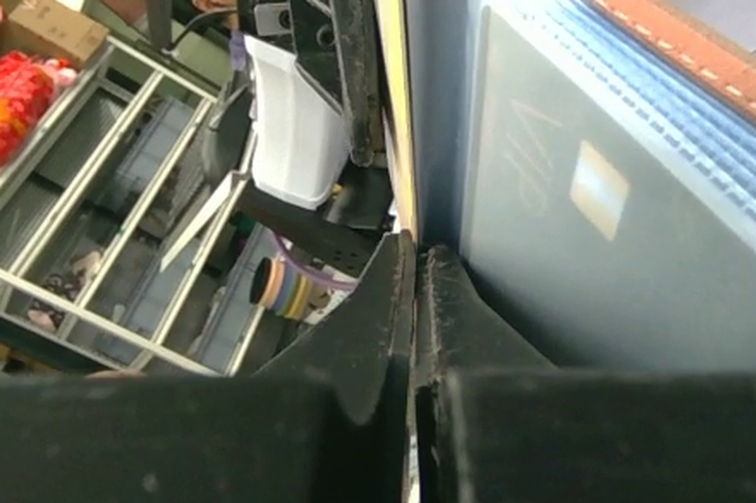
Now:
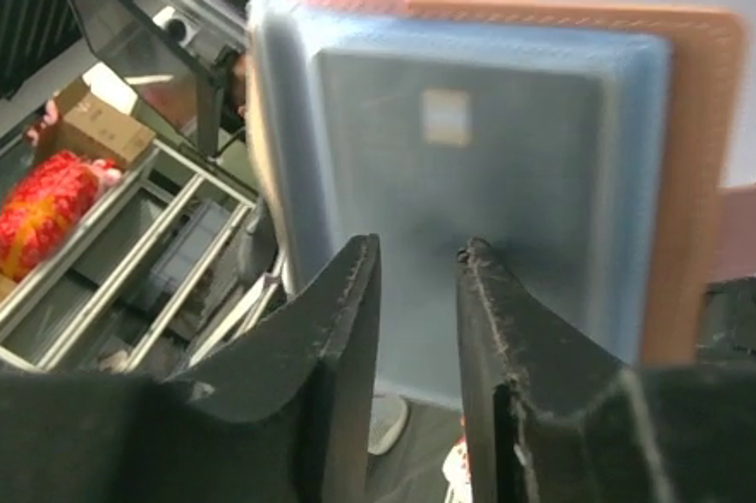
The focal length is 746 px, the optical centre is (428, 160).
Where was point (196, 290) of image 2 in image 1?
[164, 189]
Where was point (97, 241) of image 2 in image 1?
[57, 143]
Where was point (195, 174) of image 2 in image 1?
[153, 71]
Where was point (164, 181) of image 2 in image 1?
[121, 78]
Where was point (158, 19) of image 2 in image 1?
out of view
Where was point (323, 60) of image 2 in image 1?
moved
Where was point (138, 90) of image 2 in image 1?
out of view
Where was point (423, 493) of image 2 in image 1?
hidden
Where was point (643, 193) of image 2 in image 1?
moved
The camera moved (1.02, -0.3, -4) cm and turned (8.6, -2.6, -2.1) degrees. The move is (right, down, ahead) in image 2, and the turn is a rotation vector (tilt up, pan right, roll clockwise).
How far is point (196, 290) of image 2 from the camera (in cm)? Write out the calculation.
In image 1: (164, 189)
Lens distortion: small
With the camera's turn undone = (164, 189) rotated by (-8.6, 2.6, 2.1) degrees = (195, 292)
Parallax in y = 292 - 290 = 2 px, too small to triangulate
Depth: about 405.6 cm
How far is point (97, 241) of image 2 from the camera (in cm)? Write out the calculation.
In image 1: (57, 143)
Lens distortion: small
With the camera's turn undone = (57, 143) rotated by (-8.6, 2.6, 2.1) degrees = (95, 242)
Parallax in x = 95 - 97 = -2 px, too small to triangulate
Depth: about 401.9 cm
